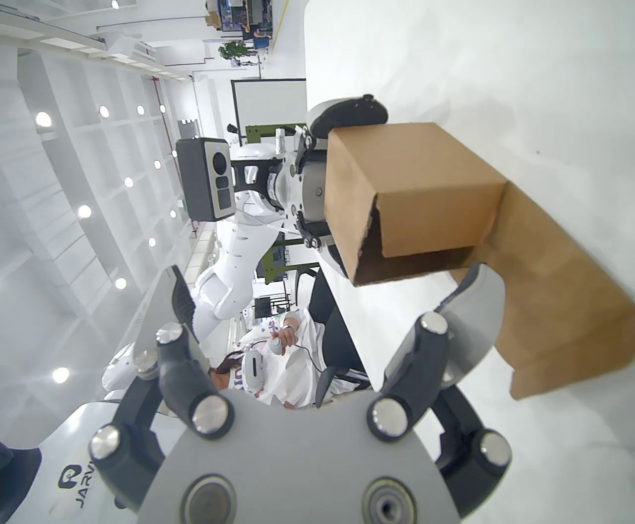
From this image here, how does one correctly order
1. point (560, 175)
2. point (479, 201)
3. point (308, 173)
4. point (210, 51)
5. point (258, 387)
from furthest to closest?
point (210, 51)
point (258, 387)
point (308, 173)
point (479, 201)
point (560, 175)

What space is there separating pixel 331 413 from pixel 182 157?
19.6cm

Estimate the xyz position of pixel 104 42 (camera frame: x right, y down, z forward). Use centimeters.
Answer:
(-352.2, -347.7, 348.5)

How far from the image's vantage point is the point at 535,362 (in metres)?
0.11

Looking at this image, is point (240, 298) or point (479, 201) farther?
point (240, 298)

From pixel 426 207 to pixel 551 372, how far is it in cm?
10.3

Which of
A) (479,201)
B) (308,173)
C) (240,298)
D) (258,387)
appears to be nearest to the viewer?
(479,201)

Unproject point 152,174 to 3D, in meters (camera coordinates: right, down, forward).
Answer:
(-3.870, -1.814, 5.477)

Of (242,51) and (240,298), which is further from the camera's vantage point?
(242,51)

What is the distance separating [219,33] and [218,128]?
6.421 feet

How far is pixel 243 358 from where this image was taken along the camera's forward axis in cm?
94.6

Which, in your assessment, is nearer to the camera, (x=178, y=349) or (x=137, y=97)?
(x=178, y=349)

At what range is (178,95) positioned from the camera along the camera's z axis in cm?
544.1

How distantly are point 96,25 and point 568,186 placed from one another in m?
6.12

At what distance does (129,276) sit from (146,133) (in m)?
3.33

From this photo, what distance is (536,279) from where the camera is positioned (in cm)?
11.1

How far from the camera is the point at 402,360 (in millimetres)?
67

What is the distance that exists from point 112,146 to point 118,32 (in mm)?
1953

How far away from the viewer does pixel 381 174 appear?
0.394 ft

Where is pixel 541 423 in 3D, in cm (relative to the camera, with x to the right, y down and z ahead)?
(12.7, 9.7, 11.6)

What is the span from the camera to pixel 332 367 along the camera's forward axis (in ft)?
2.37

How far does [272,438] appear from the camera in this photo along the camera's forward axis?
52 millimetres

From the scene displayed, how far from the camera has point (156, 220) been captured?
5.48 meters
